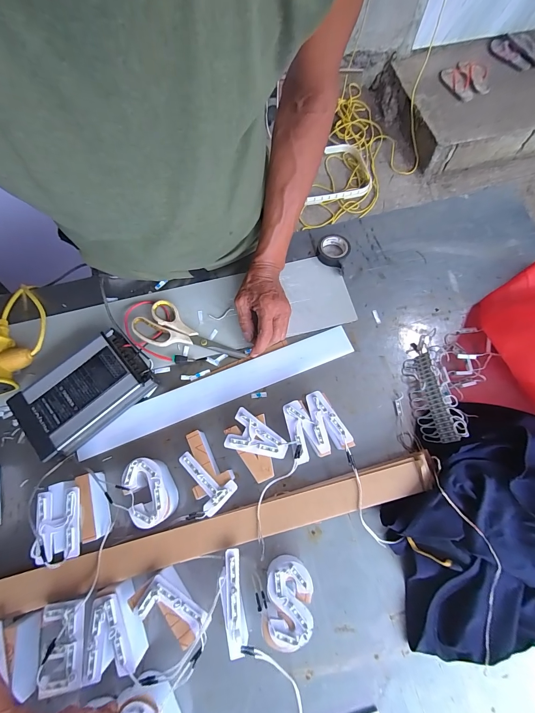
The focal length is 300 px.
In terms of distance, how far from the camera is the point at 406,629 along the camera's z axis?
0.388m

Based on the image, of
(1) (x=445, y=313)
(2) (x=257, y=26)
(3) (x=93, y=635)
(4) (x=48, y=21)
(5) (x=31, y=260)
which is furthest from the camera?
(5) (x=31, y=260)

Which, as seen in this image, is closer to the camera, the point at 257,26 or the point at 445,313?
the point at 257,26

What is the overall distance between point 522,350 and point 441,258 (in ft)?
0.715

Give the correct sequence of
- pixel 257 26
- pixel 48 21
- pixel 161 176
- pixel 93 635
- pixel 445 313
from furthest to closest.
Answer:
pixel 445 313
pixel 93 635
pixel 161 176
pixel 257 26
pixel 48 21

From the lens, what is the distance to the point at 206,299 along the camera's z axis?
535 millimetres

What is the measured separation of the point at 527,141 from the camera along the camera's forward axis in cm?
146.1

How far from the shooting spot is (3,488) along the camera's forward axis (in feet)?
1.468

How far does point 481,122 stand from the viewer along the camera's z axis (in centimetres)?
144.1

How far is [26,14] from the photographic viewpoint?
148 millimetres

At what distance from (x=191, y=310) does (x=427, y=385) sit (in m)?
0.402

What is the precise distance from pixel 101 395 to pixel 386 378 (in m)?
0.430

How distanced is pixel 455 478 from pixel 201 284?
19.30 inches

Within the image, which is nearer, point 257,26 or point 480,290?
point 257,26

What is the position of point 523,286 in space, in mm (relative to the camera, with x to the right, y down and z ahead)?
(405, -111, 482)

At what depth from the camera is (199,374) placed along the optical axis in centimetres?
49.2

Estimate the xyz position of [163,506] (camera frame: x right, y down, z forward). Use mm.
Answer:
(-136, 195, 395)

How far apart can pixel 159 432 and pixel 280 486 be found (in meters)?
0.198

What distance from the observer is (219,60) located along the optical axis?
0.693ft

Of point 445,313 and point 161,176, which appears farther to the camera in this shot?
point 445,313

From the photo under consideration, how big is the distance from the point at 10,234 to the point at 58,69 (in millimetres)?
1346

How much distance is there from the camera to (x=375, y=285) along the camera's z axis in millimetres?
535

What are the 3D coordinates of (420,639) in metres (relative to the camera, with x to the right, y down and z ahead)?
(0.187, 0.346, 0.371)
